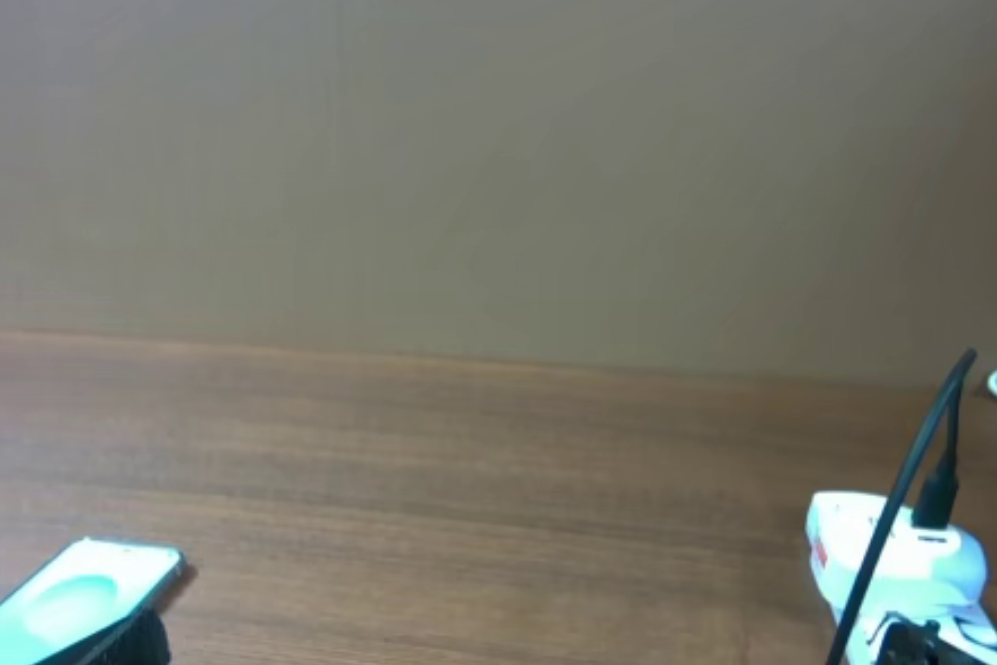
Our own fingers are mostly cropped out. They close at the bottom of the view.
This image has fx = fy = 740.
With respect to the gripper tips, the lateral displacement of the phone is twenty-one centimetres to the left.
The fingertips would draw level with the phone after a forward move of twenty-two centimetres.
